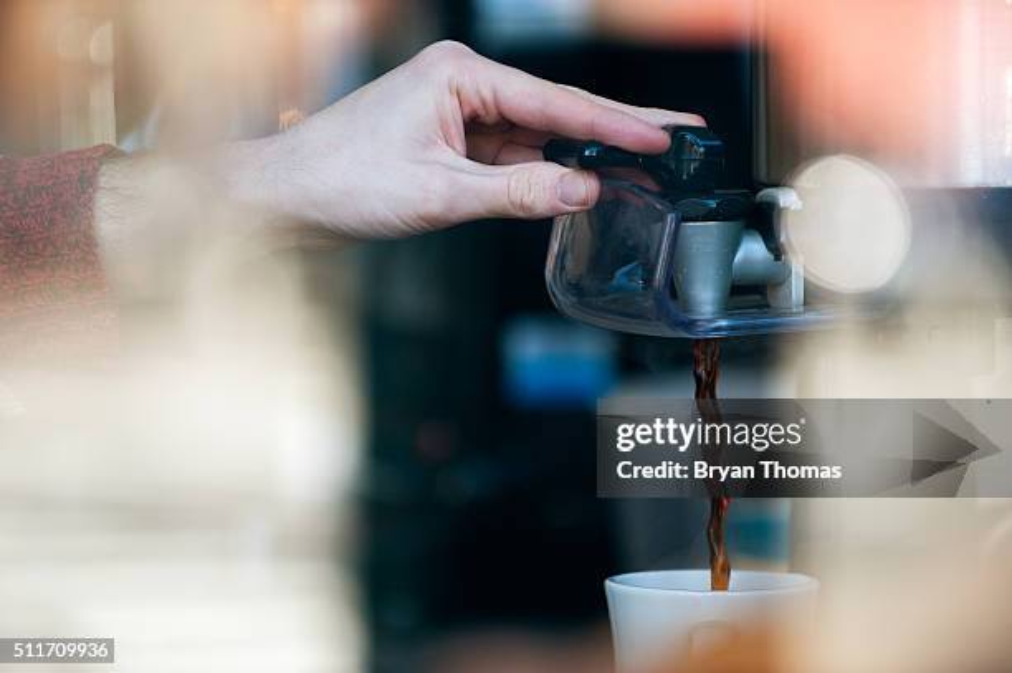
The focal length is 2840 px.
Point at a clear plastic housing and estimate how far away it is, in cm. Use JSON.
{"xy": [642, 275], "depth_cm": 111.8}
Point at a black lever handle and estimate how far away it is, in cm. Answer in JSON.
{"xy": [663, 167], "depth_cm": 113.7}
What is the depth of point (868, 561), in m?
1.226
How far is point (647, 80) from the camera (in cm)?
124.1
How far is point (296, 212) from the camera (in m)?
1.206
